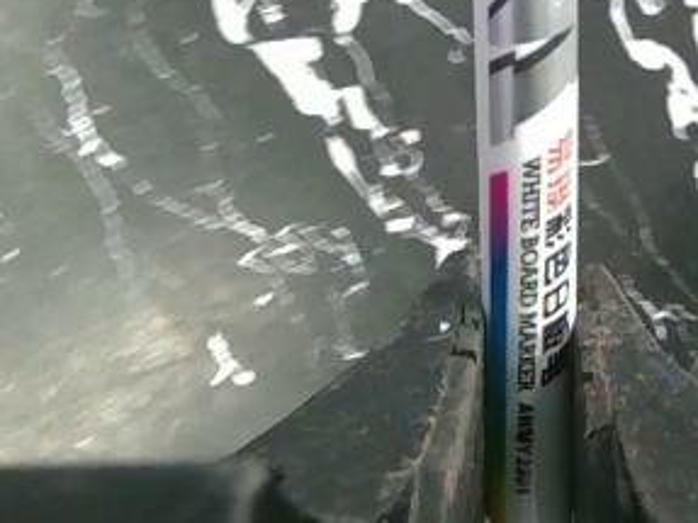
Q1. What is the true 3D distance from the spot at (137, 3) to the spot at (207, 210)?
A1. 0.057 meters

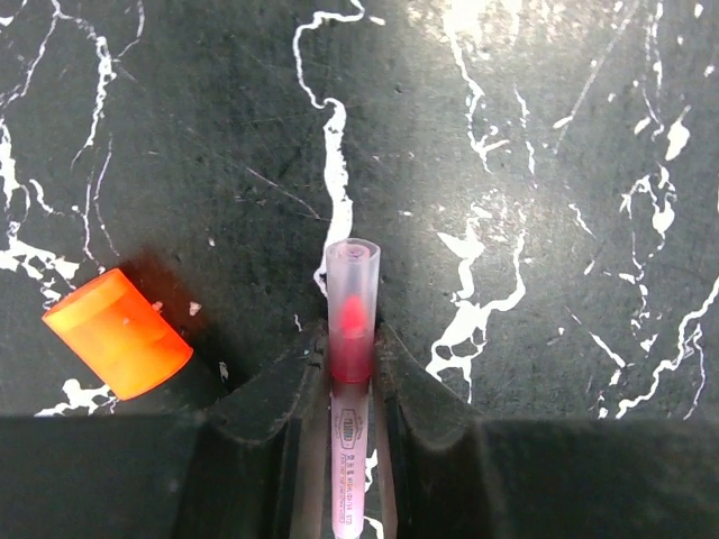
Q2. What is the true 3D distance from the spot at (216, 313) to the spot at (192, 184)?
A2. 0.040 meters

